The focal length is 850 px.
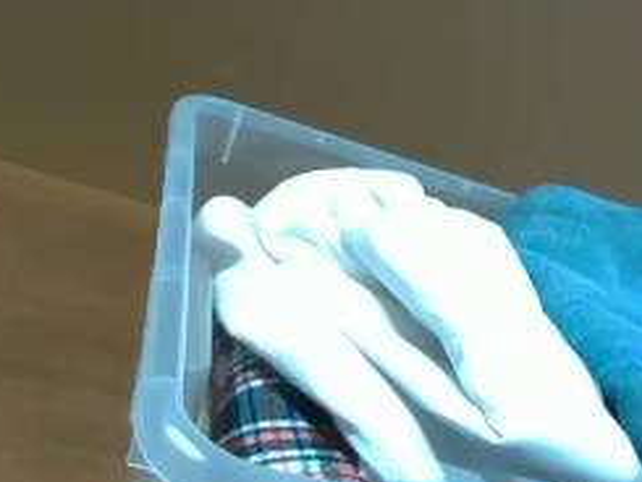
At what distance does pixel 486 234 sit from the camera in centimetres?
37.2

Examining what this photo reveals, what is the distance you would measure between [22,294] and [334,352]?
23.5 centimetres

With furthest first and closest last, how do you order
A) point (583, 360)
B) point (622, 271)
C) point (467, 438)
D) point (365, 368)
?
point (622, 271)
point (583, 360)
point (365, 368)
point (467, 438)

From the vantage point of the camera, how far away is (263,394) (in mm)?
288

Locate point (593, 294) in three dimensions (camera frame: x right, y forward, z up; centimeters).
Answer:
(11.3, 36.4, -2.3)

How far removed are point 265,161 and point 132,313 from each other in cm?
12.3

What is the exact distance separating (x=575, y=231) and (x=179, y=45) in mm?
294

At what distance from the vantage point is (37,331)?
422mm

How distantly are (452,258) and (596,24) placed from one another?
35.1cm

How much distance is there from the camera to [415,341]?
27.8cm

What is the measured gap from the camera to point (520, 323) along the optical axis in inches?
11.77

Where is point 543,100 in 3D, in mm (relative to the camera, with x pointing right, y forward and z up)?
(153, 616, 96)

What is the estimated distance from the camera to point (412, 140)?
61.8 cm

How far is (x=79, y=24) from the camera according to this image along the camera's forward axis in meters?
0.555

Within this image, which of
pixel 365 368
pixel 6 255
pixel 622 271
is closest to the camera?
pixel 365 368

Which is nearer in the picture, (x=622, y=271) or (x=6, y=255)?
(x=622, y=271)

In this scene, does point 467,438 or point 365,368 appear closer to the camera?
point 467,438

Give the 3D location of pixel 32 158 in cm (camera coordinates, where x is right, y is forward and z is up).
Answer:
(-20.2, 58.9, 5.7)

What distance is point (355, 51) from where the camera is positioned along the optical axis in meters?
0.584

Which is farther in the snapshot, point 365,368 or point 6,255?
point 6,255

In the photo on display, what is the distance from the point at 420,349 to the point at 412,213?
0.075 metres

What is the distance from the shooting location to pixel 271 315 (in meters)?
0.298

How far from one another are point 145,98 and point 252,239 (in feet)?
0.928
